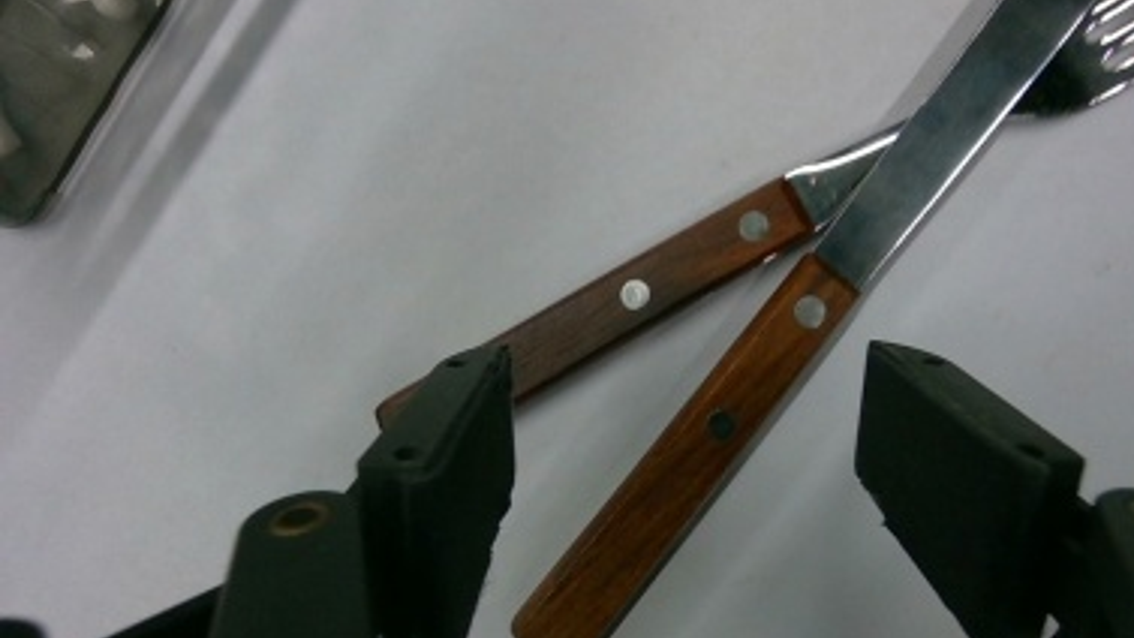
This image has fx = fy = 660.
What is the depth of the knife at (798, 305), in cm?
12.4
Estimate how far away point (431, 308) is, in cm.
14.4
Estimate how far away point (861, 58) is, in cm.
13.4
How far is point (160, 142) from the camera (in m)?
0.153
